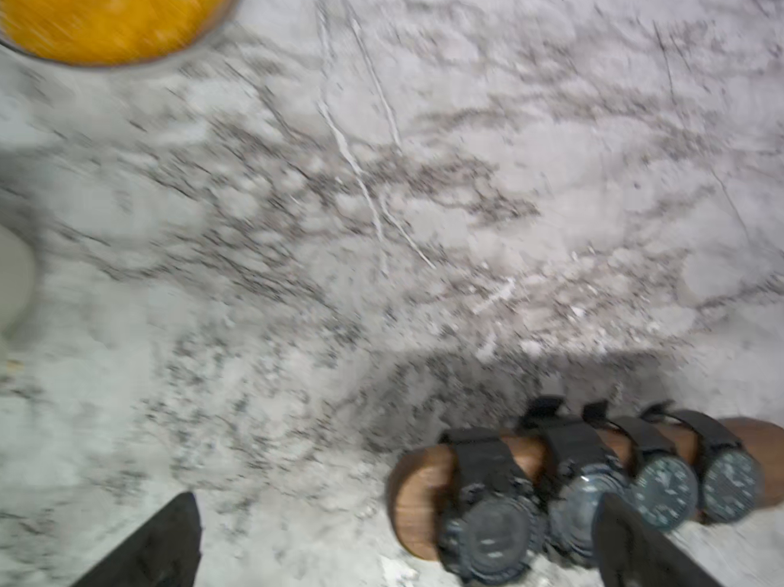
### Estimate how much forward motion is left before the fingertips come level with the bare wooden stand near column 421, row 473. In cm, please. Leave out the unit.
7.1

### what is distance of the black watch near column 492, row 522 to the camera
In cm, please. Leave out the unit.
17.8

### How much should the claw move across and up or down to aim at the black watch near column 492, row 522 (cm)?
right by 4.7, then down by 8.0

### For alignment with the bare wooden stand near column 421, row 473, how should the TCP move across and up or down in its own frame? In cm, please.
right by 1.6, then down by 7.5

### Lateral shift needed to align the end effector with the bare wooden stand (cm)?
right by 1.6

